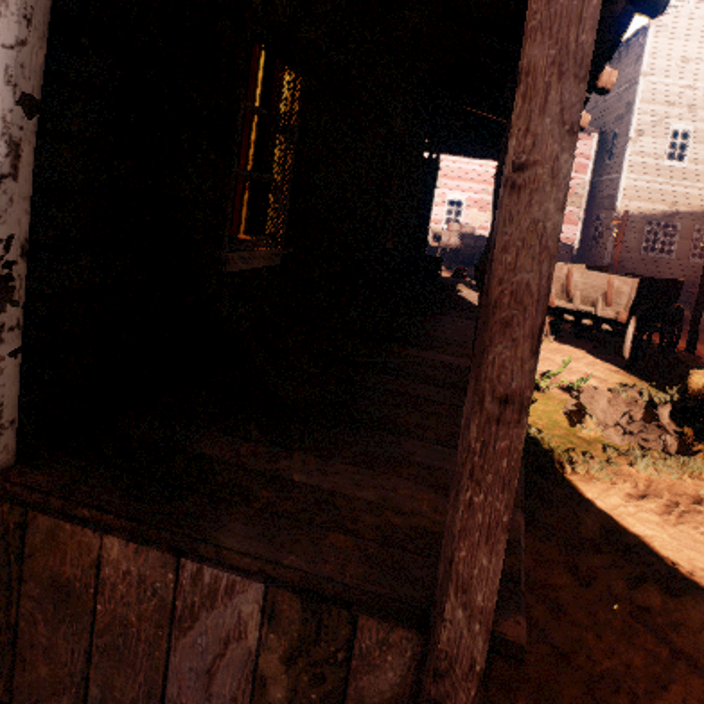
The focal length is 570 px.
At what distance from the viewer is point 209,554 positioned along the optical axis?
2050 millimetres

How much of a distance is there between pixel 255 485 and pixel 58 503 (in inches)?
27.7

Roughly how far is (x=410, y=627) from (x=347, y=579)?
243mm

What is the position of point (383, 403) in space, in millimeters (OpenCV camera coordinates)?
(206, 285, 3644)

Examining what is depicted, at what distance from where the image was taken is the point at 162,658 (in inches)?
84.0

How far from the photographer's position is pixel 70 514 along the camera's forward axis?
2.18 meters

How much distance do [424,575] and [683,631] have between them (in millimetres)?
2491

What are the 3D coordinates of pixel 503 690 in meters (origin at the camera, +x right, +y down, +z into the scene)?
(0.75, 1.60, 3.03)

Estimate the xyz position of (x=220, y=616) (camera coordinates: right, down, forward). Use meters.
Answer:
(-0.42, 0.83, 2.03)

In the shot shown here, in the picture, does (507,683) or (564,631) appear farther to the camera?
(564,631)

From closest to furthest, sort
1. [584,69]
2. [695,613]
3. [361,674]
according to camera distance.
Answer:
[584,69], [361,674], [695,613]

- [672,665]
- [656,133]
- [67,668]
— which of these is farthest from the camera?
[656,133]

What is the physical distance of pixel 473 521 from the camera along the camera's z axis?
1573 mm

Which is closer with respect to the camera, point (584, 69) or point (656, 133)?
point (584, 69)

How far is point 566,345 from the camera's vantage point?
11.5 m

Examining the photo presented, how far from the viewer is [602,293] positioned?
10.1 m

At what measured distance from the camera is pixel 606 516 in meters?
4.84

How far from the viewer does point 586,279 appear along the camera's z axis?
1027 centimetres

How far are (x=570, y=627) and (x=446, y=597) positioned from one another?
2288mm

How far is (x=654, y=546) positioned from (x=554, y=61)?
14.0ft

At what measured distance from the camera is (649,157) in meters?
22.5

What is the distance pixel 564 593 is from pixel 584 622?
0.82 feet

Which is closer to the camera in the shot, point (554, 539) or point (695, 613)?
point (695, 613)
